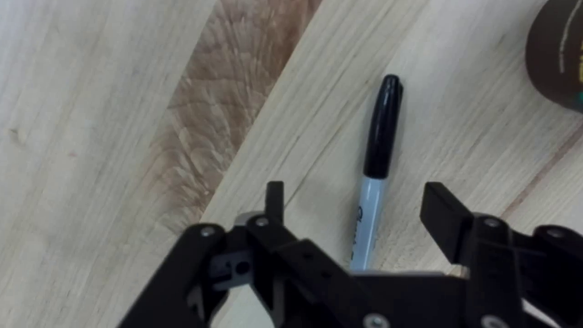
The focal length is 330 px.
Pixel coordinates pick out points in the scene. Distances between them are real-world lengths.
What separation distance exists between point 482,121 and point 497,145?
0.051ft

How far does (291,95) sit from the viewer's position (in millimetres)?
169

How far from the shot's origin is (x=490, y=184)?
180mm

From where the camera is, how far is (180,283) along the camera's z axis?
88 mm

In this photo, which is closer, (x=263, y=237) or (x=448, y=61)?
(x=263, y=237)

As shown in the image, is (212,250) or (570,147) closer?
(212,250)

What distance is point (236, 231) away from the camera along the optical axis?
4.82 inches

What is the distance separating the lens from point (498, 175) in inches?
7.02

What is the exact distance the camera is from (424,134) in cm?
17.3

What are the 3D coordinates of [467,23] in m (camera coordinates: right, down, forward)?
(0.081, -0.066, 0.156)

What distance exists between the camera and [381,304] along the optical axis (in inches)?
2.94

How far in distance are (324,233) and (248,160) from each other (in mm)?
61

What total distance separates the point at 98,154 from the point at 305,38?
12.7 cm

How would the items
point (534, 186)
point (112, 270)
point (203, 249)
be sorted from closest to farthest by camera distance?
point (203, 249), point (534, 186), point (112, 270)

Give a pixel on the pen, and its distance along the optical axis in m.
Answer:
[384,132], 0.163 m

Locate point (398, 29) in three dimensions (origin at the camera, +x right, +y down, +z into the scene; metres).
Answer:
(0.050, -0.064, 0.158)

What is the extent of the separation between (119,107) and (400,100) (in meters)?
0.143

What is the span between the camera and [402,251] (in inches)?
7.66
